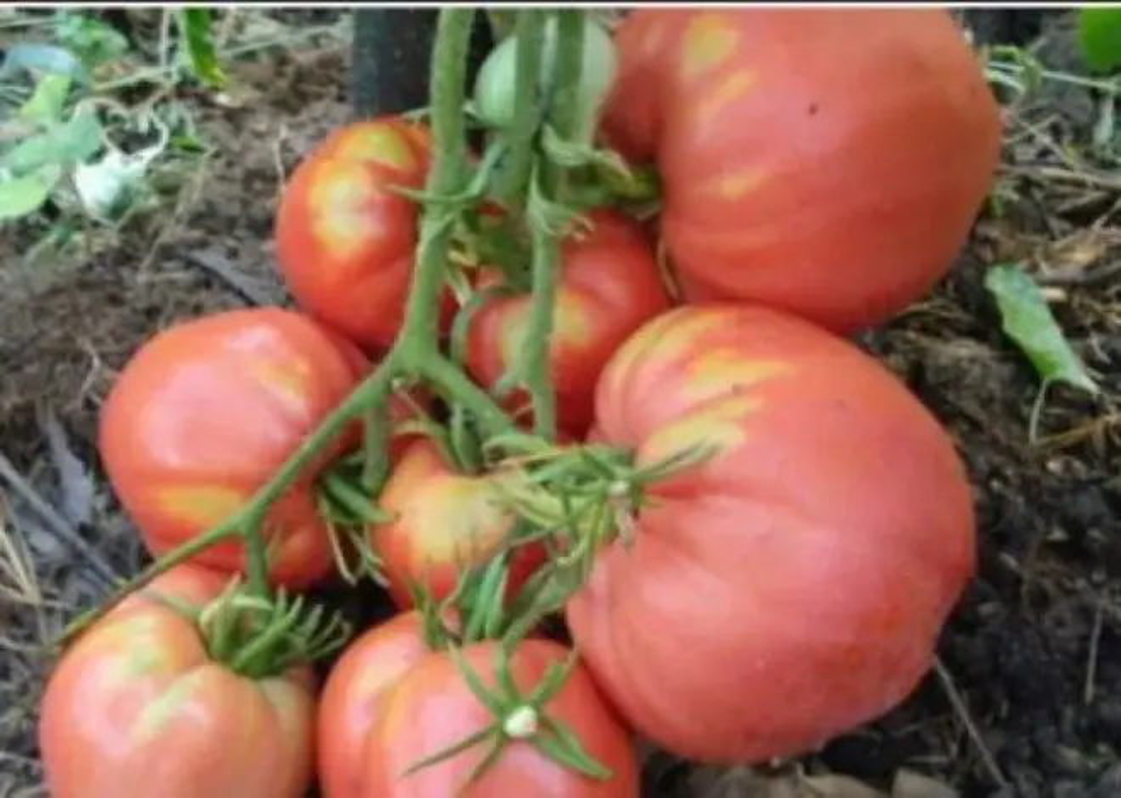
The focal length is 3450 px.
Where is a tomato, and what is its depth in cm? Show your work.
Location: (770, 539)
Edges: (756, 759), (783, 314)
Size in pixels = √((783 - 756)² + (759 - 314)²) = 446 px
Real size ≈ 10.8 cm
Distance = focal length × real size / size in pixels = 3450 × 10.8 / 446 = 83.5 cm
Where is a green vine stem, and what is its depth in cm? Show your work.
Location: (401, 354)
Edges: (70, 639), (473, 12)
Size in pixels = √((473 - 70)² + (639 - 12)²) = 745 px
Real size ≈ 19.3 cm
Distance = focal length × real size / size in pixels = 3450 × 19.3 / 745 = 89.4 cm
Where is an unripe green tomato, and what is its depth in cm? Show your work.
Location: (588, 82)
Edges: (474, 92), (617, 65)
Size in pixels = √((617 - 474)² + (92 - 65)²) = 146 px
Real size ≈ 3.7 cm
Distance = focal length × real size / size in pixels = 3450 × 3.7 / 146 = 87.4 cm
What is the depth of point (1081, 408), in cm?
107.1
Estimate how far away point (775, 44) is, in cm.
86.7
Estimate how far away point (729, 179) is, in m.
0.873
